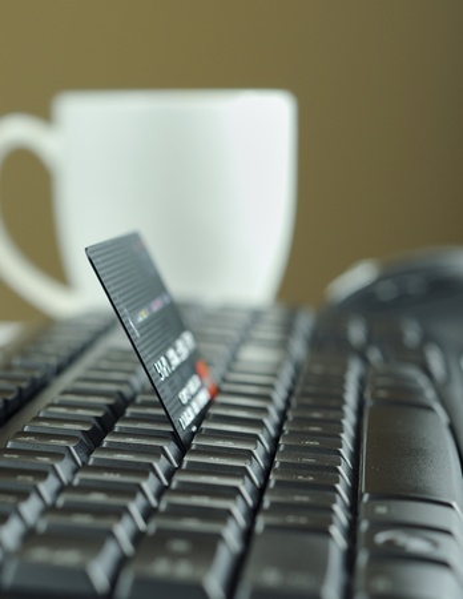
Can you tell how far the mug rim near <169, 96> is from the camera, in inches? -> Somewhere near 19.7 inches.
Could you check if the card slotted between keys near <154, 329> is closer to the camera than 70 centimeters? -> yes
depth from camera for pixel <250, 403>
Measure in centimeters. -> Roughly 38.3 centimeters from the viewpoint.
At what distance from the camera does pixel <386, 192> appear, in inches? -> Maybe 26.0 inches.
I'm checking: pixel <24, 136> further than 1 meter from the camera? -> no
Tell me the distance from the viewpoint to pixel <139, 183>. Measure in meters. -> It's roughly 0.503 meters from the lens.
